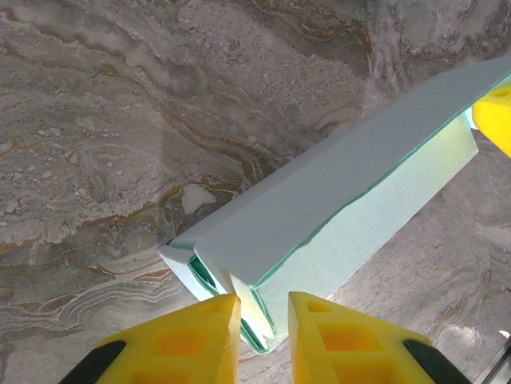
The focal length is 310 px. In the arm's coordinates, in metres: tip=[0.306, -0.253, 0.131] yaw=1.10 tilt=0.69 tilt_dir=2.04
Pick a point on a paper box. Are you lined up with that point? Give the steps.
Paper box: pixel (304, 228)
Where the gripper would land, going straight down: (184, 264)
Gap right in the image ≈ 0.011 m
Gap up in the image ≈ 0.025 m
Image right, in the arm's axes = (cos(yaw), sin(yaw)) = (cos(1.10), sin(1.10)) = (0.454, 0.891)
Image up, in the arm's axes = (-sin(yaw), cos(yaw)) = (-0.891, 0.454)
Move = gap right × image right + gap up × image up = 0.011 × (0.454, 0.891) + 0.025 × (-0.891, 0.454) = (-0.017, 0.021) m
Goal = tip + move = (0.306, -0.253) + (-0.017, 0.021) = (0.289, -0.232) m
Length of the move = √((-0.017)² + 0.021²) = 0.027 m
Lined up (within 0.02 m)? 0.027 ≥ 0.02, so no
